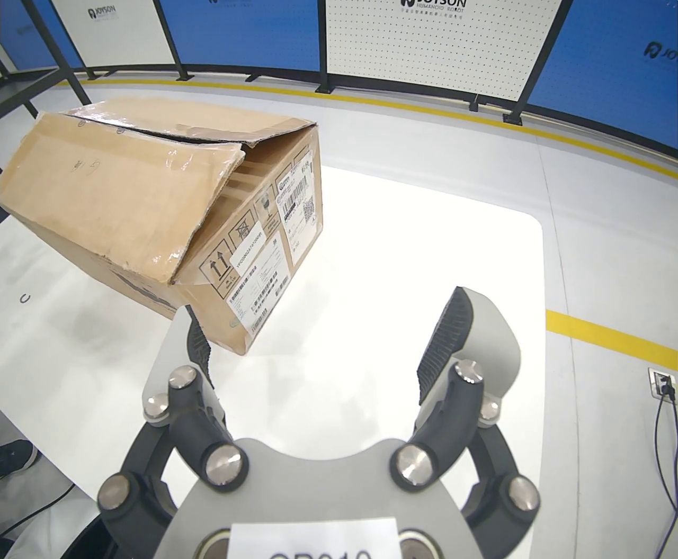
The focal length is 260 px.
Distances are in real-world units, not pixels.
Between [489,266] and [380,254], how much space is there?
16.5 centimetres

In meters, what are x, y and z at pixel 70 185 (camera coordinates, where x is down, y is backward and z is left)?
(-0.091, -0.225, 0.239)

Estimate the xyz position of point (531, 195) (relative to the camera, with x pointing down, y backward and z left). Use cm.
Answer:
(-48.6, -135.0, -112.1)

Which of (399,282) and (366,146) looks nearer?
(399,282)

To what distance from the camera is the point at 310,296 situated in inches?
14.17

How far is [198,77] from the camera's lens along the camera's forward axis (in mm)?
2323

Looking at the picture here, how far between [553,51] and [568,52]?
93 millimetres

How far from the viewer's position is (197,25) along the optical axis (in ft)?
6.354

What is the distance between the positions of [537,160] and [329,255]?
190.5 centimetres

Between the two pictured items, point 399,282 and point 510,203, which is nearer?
point 399,282

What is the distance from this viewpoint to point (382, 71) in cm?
186.6

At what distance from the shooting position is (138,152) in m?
0.218

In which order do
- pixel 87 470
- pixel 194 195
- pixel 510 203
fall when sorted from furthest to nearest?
1. pixel 510 203
2. pixel 87 470
3. pixel 194 195

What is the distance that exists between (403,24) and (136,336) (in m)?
2.344

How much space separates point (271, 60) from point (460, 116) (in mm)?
1597

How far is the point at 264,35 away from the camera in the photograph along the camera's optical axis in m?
1.887

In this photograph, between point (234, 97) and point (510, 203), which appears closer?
point (510, 203)

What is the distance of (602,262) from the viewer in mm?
1100

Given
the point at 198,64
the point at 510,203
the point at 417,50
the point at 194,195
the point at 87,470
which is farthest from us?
the point at 198,64

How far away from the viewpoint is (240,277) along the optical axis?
254 mm

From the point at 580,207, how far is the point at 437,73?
1.337 m

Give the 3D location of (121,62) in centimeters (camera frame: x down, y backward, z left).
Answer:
(-220.5, -232.2, 205.4)

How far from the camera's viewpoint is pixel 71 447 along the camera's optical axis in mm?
264
